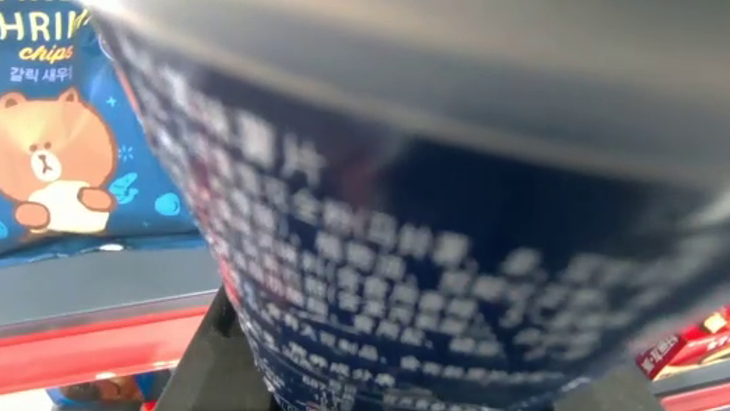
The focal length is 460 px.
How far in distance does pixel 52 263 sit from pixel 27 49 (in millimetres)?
144

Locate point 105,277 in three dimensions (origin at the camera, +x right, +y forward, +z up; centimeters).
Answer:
(-18.0, 30.7, -5.0)

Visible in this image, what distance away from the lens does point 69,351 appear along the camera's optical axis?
0.28 meters

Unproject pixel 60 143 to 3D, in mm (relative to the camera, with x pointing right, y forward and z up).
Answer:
(-182, 266, 37)

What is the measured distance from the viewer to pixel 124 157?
278mm

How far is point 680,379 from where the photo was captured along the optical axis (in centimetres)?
68.7

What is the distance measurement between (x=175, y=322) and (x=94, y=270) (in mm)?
74

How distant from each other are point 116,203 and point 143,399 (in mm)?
440

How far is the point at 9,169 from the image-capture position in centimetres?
27.0

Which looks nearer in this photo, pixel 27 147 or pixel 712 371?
pixel 27 147

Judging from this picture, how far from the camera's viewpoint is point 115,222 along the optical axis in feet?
0.97

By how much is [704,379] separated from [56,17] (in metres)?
0.90

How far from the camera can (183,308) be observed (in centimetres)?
29.7

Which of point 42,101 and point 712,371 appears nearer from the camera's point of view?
point 42,101

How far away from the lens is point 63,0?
26.5 centimetres

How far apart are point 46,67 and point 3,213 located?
0.10 meters

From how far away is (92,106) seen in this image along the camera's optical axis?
0.27 metres

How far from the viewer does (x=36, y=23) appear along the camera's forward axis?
270 millimetres

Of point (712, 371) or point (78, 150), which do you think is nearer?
point (78, 150)

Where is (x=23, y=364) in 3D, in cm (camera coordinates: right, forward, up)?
(-21.5, 27.2, -10.0)

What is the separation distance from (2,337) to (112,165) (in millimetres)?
130
